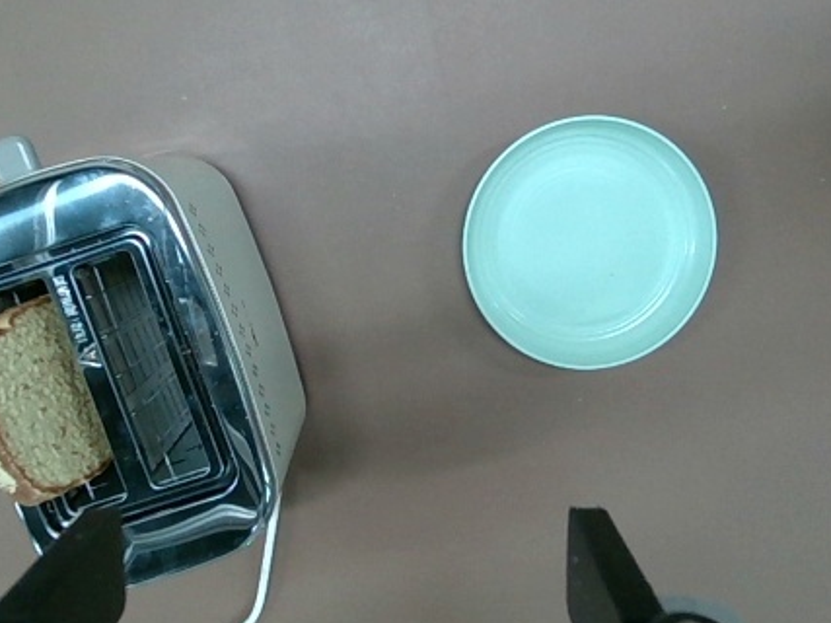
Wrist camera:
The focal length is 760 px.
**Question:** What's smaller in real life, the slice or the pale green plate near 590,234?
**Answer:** slice

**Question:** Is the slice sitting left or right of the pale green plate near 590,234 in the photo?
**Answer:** left

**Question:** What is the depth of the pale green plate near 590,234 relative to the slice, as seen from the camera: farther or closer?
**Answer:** farther

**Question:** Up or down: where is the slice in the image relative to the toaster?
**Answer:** down

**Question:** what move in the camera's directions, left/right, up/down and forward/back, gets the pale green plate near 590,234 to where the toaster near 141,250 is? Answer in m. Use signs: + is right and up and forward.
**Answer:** (-0.298, -0.010, -0.178)

